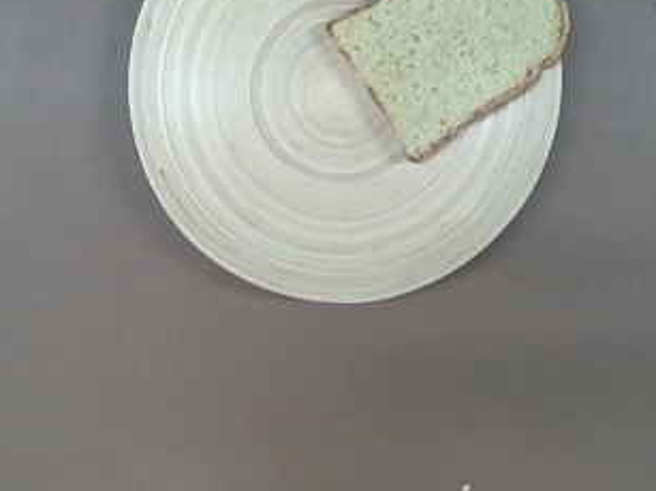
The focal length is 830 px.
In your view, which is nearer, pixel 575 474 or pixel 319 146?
pixel 319 146

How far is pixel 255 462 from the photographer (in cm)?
65.7

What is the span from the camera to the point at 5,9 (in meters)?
0.602

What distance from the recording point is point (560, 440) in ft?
2.183

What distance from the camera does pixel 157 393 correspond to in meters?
0.646

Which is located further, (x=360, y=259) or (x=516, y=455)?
(x=516, y=455)

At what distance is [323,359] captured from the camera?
0.651 meters

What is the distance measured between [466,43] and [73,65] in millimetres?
287

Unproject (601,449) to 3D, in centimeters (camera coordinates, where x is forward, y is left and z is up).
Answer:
(66.7, -21.7, -16.3)

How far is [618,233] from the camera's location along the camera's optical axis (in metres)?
0.646

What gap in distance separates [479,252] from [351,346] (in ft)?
0.402

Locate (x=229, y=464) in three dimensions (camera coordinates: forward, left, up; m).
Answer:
(0.657, 0.079, -0.176)

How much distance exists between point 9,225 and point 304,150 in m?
0.234

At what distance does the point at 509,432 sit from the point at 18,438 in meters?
0.393

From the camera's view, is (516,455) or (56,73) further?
(516,455)

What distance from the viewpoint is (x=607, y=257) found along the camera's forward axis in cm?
64.8

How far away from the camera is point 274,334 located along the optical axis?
2.120ft

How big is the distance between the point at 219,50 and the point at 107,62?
0.289ft

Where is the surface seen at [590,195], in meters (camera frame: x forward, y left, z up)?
(0.642, -0.198, 0.038)

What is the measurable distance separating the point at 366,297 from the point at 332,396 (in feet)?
0.294

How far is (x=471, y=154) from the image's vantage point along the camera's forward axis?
601mm
